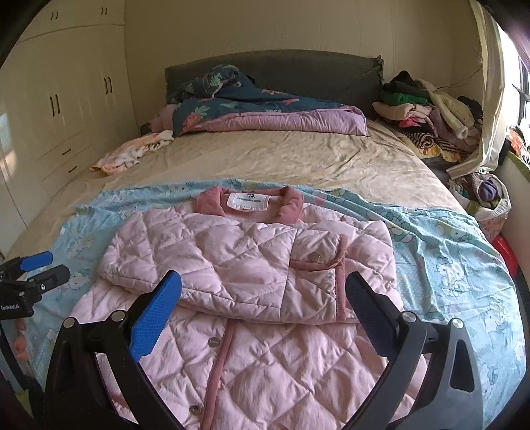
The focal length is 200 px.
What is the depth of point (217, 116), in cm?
107.6
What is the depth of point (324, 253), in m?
0.272
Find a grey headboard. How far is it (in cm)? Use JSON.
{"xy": [343, 78], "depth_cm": 139.6}
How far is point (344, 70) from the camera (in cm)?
136.4
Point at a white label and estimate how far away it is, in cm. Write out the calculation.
Position in the image: (245, 202)
Edges: (227, 202), (268, 202)
Size in the image = 268 − 227 = 41 px
Real size ≈ 9.0 cm
Distance = focal length × real size ÷ size in the image = 200 × 9.0 ÷ 41 = 43.9 cm
